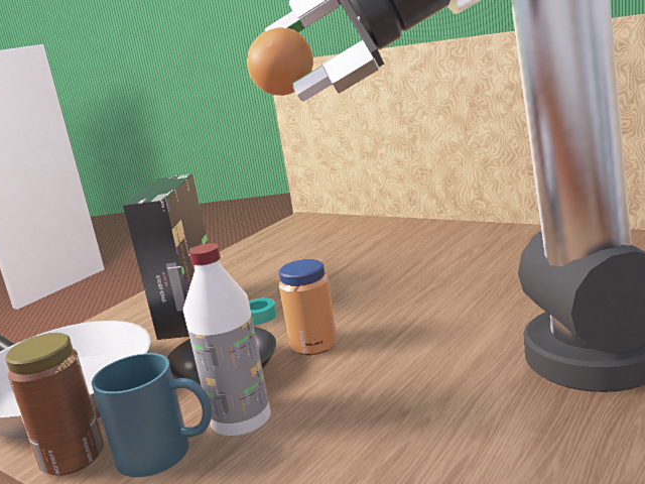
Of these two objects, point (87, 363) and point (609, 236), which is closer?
point (609, 236)

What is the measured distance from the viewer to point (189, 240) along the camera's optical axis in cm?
96.9

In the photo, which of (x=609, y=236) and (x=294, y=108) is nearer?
(x=609, y=236)

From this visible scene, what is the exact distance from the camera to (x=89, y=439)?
2.216 feet

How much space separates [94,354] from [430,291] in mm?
496

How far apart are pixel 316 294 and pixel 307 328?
45 millimetres

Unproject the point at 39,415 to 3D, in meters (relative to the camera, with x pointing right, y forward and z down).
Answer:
(-0.282, 0.643, 0.174)

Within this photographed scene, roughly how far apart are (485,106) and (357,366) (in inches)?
22.97

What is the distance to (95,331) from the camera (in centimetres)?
93.3

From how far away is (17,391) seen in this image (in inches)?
25.19

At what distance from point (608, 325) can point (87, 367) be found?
0.655 m

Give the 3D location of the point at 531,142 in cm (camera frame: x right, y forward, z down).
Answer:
(20.9, 66.8, -9.9)

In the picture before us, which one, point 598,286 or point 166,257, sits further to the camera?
point 166,257

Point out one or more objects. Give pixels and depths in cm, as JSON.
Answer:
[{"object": "box", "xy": [166, 247], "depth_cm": 90.5}, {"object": "jar", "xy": [54, 403], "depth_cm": 64.4}, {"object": "bottle", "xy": [225, 346], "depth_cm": 66.6}]

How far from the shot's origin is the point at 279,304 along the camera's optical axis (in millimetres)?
1015

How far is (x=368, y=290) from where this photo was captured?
1.013 metres

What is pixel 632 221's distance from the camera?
1090 millimetres

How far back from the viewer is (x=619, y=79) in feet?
3.373
